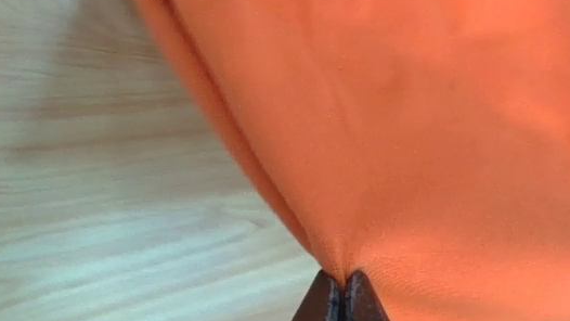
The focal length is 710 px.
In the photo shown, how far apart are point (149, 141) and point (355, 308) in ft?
0.453

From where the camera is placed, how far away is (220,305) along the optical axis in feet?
0.848

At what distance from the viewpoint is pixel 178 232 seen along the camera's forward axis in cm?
24.7

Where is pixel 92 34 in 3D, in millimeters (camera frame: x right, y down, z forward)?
(-58, -39, 223)

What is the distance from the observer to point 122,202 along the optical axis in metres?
0.235

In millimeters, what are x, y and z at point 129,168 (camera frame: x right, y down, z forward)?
(-50, 3, 235)

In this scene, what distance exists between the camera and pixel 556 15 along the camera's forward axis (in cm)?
30.9

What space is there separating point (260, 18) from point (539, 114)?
0.120 meters

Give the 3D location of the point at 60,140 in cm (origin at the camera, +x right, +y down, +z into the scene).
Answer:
(-6.9, -0.6, 22.3)

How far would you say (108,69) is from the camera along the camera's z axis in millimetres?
228

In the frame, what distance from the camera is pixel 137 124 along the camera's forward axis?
234 mm

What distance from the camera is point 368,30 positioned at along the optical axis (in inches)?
10.33

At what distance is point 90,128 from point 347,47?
9.3 cm

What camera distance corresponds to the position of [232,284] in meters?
0.260

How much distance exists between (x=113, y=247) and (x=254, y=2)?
9.3 cm

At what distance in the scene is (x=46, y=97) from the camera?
0.219 m
